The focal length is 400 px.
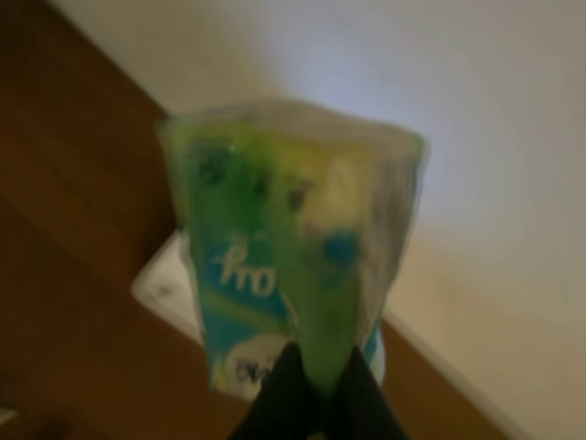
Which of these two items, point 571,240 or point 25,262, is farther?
point 25,262

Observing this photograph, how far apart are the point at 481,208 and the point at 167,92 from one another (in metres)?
0.291

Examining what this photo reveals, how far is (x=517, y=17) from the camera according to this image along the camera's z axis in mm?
183

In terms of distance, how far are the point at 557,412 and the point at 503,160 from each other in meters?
0.301

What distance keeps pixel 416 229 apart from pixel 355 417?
0.892 feet

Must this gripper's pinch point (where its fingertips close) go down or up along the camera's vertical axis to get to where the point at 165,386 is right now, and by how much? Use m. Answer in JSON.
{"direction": "down", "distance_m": 0.094}

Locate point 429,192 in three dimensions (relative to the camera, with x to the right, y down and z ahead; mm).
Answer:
(100, -20, 284)

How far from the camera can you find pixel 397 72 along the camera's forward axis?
237 millimetres

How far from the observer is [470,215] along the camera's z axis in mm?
277

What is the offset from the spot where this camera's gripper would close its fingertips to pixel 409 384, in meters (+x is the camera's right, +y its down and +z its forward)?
(0.117, 0.139, 0.315)

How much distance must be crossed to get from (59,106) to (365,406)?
0.381 m

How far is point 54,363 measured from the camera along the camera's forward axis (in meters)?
0.288

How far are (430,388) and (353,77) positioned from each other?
33.9 cm

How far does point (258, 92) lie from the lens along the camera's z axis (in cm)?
31.2

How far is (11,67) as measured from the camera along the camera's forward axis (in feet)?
1.140

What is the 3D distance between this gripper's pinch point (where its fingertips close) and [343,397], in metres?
0.023

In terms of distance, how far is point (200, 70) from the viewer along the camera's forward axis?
33.3 cm

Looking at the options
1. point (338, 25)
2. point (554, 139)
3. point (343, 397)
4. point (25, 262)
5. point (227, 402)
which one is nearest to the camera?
point (343, 397)

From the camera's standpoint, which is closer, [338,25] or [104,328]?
[338,25]

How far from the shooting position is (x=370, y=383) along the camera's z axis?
7.1cm

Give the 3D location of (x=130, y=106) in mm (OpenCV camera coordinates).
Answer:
(-152, -106, 382)

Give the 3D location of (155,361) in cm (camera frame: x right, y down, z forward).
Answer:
(-10.6, 11.0, 31.6)

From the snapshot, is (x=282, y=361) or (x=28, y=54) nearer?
(x=282, y=361)

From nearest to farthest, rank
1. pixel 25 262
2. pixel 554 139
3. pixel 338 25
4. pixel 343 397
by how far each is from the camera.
pixel 343 397
pixel 554 139
pixel 338 25
pixel 25 262

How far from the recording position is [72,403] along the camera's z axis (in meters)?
0.285

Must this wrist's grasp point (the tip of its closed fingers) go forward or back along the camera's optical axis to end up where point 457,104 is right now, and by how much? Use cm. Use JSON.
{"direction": "forward", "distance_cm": 13.4}

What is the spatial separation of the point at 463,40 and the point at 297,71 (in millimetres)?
115
